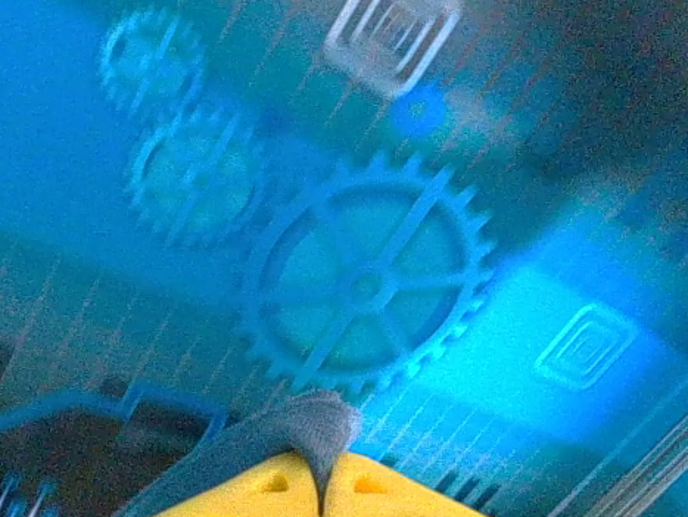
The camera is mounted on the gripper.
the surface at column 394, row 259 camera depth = 59.2 centimetres
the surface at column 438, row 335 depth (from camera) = 65.9 centimetres
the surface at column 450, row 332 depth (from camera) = 66.2 centimetres
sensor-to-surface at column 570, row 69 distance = 54.5 centimetres
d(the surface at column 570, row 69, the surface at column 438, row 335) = 30.4 centimetres
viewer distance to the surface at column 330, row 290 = 58.7 centimetres
